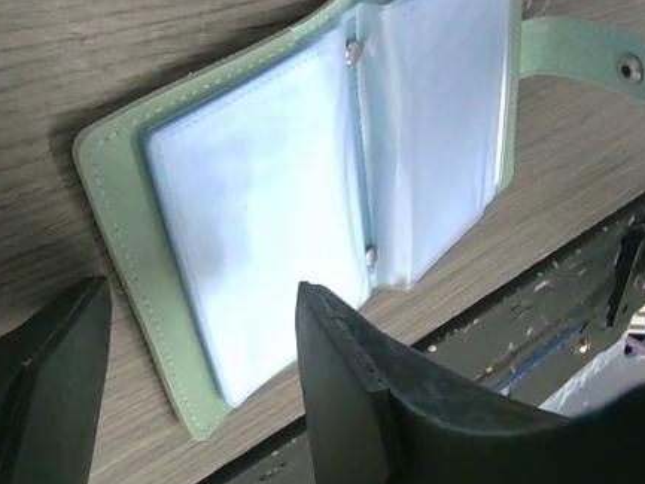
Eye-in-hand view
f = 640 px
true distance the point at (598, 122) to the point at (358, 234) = 17.1 centimeters
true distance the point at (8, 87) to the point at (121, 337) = 7.0 centimeters
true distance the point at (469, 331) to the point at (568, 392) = 17.1 centimeters
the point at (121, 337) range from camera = 15.7 centimeters
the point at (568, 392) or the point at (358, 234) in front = The point at (358, 234)
